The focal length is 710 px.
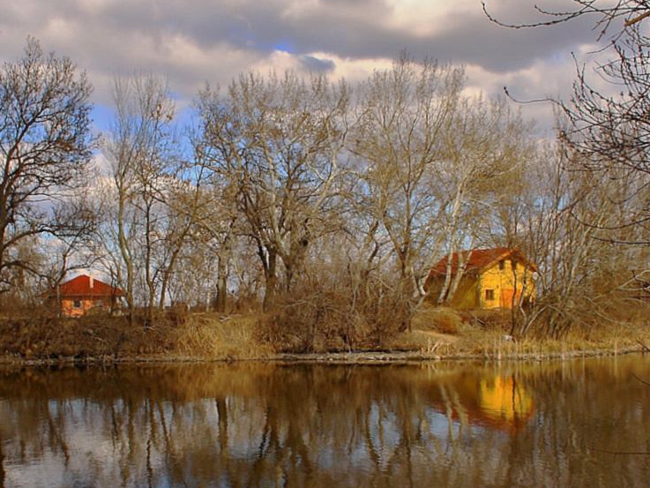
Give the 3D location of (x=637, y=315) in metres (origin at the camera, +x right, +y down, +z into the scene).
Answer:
(10.02, 2.34, 23.83)

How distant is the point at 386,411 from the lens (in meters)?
14.9

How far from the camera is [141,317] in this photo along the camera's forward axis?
27.8 m

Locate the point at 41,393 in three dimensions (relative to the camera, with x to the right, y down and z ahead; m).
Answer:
(-7.71, 4.05, 18.60)

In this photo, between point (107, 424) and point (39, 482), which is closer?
point (39, 482)

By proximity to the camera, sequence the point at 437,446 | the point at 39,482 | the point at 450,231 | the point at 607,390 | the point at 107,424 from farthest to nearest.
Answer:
the point at 450,231 > the point at 607,390 > the point at 107,424 > the point at 437,446 > the point at 39,482

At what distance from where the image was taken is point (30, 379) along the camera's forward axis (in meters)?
22.1

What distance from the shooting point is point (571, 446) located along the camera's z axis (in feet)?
37.1

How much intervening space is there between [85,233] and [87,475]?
18.9m

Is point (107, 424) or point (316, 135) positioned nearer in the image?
point (107, 424)

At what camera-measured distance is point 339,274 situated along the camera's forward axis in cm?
2850

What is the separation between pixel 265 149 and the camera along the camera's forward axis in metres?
31.4

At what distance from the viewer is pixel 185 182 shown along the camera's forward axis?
3037 cm

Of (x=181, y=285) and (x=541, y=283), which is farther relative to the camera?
(x=181, y=285)

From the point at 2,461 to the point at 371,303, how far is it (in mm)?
19027

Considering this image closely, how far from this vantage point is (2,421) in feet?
46.0

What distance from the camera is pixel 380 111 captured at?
1283 inches

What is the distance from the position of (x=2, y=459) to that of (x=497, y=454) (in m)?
7.65

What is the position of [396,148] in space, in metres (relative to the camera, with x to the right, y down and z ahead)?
(3.16, -4.26, 32.69)

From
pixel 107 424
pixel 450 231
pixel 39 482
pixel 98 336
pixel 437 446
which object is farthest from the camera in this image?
pixel 450 231

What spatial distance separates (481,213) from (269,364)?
12.5 m

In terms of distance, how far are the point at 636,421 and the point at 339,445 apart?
5.70 meters

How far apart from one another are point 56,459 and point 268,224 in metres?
22.7
